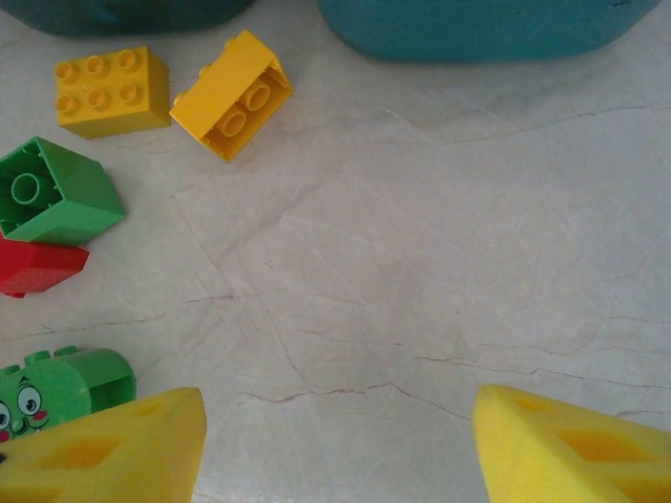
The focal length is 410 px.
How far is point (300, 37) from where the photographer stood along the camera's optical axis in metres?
0.199

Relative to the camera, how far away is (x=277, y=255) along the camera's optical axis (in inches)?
7.56

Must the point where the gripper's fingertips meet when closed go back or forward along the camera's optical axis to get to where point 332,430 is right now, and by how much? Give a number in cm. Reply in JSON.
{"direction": "forward", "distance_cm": 8.9}

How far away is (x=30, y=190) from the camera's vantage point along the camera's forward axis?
0.571 ft

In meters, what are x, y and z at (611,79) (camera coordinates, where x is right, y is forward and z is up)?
(0.122, 0.177, 0.075)

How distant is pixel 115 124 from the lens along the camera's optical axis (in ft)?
0.650

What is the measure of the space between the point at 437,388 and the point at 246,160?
13.6 centimetres

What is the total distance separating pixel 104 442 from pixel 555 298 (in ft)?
0.555

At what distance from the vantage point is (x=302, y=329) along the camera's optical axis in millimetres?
187

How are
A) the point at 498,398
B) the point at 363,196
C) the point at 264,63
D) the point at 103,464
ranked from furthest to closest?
the point at 363,196, the point at 264,63, the point at 498,398, the point at 103,464

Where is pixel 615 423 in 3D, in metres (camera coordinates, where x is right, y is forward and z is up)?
(0.049, 0.070, -0.030)

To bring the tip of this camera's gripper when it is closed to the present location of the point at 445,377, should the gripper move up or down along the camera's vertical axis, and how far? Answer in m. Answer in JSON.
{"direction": "down", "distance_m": 0.019}

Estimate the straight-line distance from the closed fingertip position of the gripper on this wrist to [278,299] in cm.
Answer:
10.2

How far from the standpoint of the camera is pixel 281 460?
18.4cm

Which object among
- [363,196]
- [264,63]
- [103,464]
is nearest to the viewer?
[103,464]

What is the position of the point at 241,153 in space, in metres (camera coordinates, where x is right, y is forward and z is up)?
(-0.043, 0.199, 0.048)

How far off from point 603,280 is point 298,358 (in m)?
0.135

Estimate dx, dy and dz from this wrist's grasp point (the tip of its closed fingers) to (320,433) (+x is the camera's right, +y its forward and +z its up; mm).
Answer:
(-6, 90, -45)

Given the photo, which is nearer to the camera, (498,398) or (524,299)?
(498,398)

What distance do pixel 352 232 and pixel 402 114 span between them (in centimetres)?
5.9

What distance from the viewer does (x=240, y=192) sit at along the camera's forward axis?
7.76 inches

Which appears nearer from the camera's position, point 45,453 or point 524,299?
point 45,453

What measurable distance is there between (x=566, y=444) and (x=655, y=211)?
0.152 metres

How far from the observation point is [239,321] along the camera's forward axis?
7.56 inches

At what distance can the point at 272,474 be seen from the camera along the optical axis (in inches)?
7.24

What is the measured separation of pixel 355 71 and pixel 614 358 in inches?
6.63

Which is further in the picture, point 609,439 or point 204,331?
point 204,331
